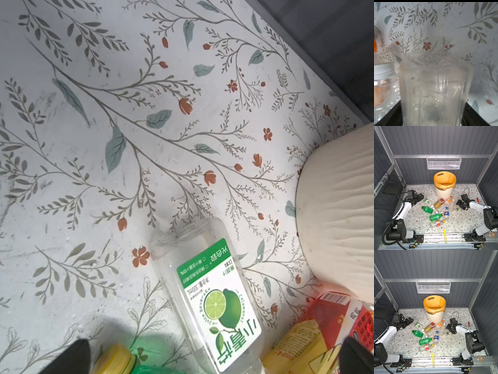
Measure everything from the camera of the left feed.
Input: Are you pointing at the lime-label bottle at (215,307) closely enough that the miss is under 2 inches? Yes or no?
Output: no
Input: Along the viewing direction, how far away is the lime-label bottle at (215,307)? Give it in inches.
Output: 8.5 inches
